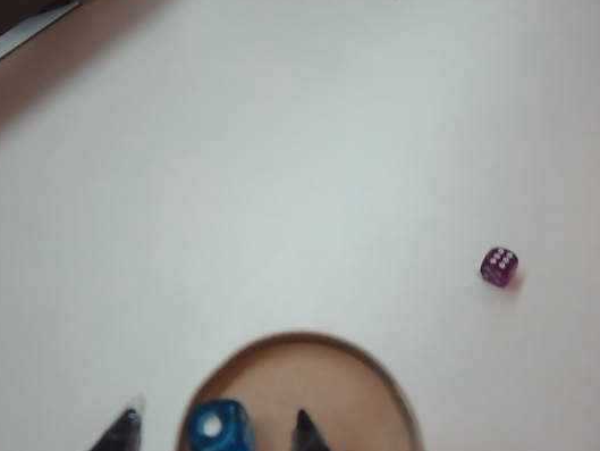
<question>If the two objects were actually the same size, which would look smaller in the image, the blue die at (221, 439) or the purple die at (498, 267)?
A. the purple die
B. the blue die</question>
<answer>A.</answer>
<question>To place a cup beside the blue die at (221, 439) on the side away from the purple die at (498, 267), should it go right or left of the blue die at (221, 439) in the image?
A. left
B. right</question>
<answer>A.</answer>
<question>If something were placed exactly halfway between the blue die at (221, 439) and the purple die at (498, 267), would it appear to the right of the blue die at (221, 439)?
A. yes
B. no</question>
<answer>A.</answer>
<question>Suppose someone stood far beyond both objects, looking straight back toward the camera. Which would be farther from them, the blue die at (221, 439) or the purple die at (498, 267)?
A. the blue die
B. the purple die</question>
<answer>A.</answer>
